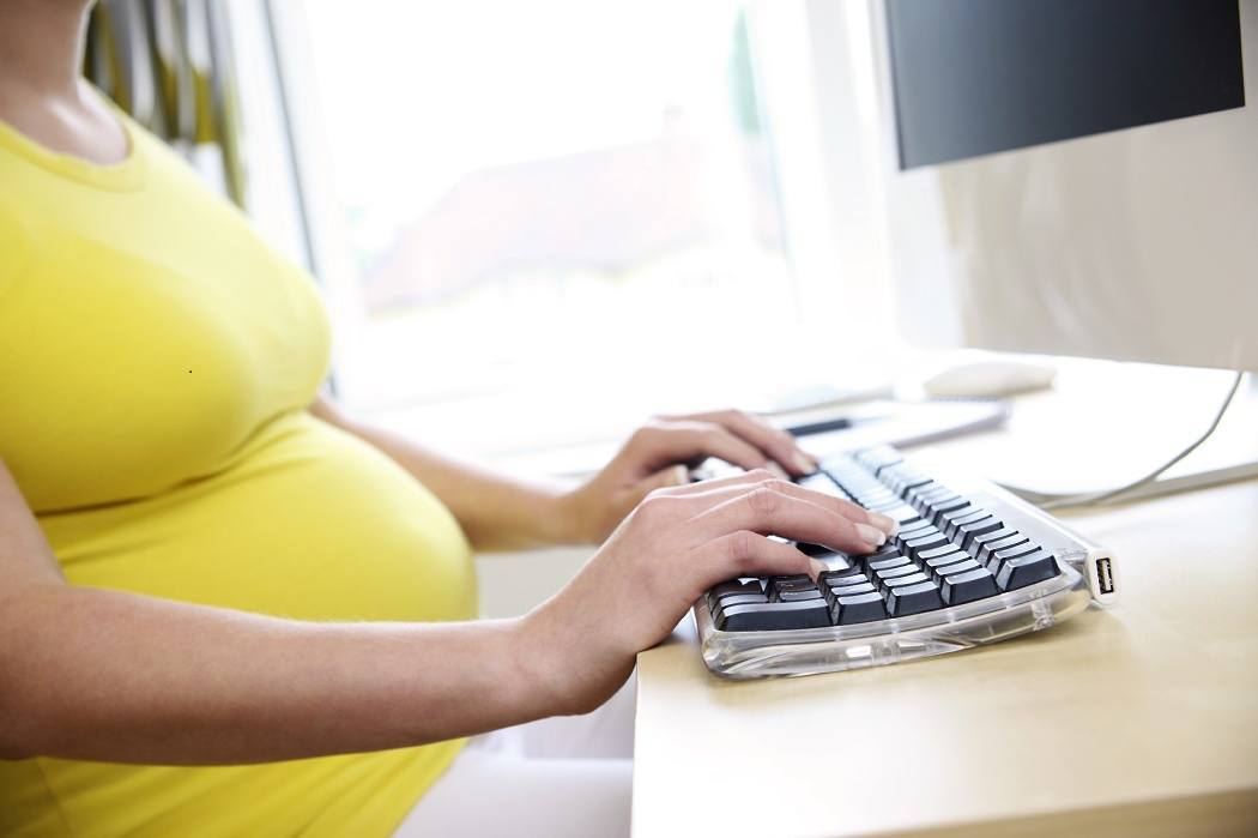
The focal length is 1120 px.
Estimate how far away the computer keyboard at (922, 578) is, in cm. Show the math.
Edge pixels: (697, 628), (1113, 559)
True span ≈ 17.1 cm
Span in the image = √((1113 − 697)² + (628 − 559)²) = 422 px
Depth = focal length × true span / span in the image = 1120 × 17.1 / 422 = 45.4 cm
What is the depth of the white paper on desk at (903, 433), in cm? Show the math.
Edge pixels: (797, 437), (1004, 421)
True span ≈ 19.6 cm
Span in the image = √((1004 − 797)² + (437 − 421)²) = 208 px
Depth = focal length × true span / span in the image = 1120 × 19.6 / 208 = 105.5 cm
